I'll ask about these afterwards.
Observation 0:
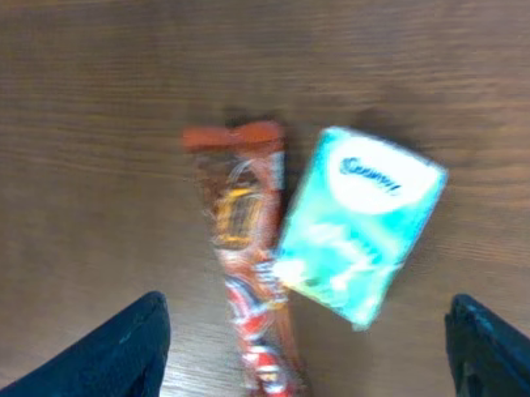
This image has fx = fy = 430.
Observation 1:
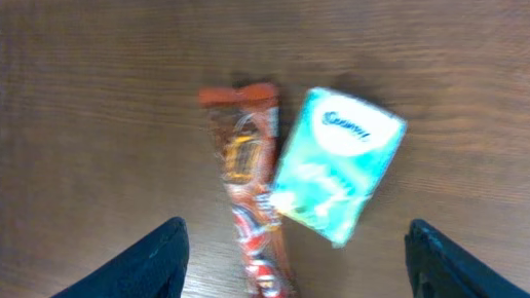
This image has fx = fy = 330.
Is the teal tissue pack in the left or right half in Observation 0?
Right.

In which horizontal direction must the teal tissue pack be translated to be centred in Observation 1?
Left.

